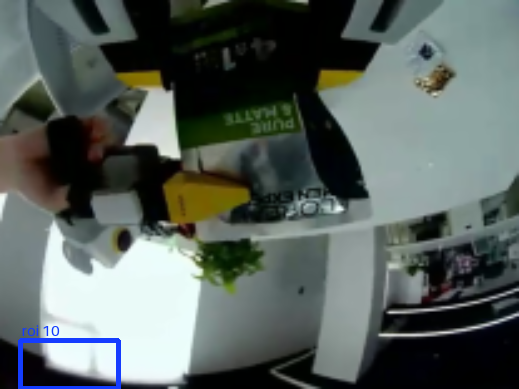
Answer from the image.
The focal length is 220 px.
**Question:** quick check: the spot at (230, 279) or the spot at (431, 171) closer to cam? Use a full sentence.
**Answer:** When the spot at (230, 279) and the spot at (431, 171) are compared by distance to the camera, the closer is the spot at (431, 171).

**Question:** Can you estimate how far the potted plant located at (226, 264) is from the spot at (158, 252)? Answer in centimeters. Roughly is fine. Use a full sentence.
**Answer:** In the real scene, the spot at (158, 252) and the potted plant located at (226, 264) are separated by 151 cm, point to point.

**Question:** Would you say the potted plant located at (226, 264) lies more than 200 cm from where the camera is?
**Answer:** No.

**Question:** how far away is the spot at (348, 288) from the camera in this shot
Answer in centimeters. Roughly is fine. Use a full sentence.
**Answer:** The spot at (348, 288) appears at a camera distance of 250 cm.

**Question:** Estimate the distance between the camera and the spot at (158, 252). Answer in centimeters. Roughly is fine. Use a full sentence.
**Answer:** Measured from the camera, the spot at (158, 252) is 213 cm away.

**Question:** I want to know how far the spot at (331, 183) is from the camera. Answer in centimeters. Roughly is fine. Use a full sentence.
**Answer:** In this image, the depth of the spot at (331, 183) is roughly 11 cm.

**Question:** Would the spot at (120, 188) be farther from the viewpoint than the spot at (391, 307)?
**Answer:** No.

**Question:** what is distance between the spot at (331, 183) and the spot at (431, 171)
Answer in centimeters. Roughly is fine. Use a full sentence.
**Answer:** Between the spot at (331, 183) and the spot at (431, 171), the distance is 60 cm.

